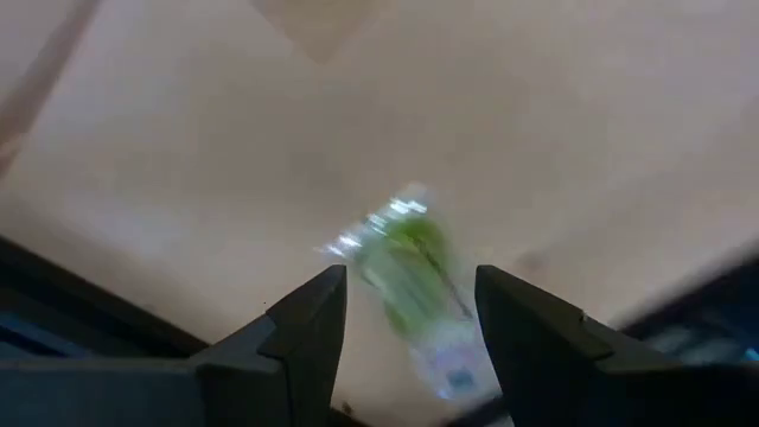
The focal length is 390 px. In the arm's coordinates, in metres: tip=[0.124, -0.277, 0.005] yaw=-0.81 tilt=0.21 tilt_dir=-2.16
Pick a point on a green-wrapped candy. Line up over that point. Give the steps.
Green-wrapped candy: at (409, 267)
Where the gripper would land: (410, 240)
Gap right in the image ≈ 0.000 m
Gap up in the image ≈ -0.011 m
Image right, in the arm's axes = (cos(yaw), sin(yaw)) = (cos(-0.81), sin(-0.81)) = (0.689, -0.724)
Image up, in the arm's axes = (-sin(yaw), cos(yaw)) = (0.724, 0.689)
Move = gap right × image right + gap up × image up = 0.000 × (0.689, -0.724) + (-0.011) × (0.724, 0.689) = (-0.008, -0.008) m
Target = tip + move = (0.124, -0.277) + (-0.008, -0.008) = (0.116, -0.285) m
Length of the move = √((-0.008)² + (-0.008)²) = 0.011 m
Lined up to begin with (within 0.02 m)? 0.011 < 0.02, so yes
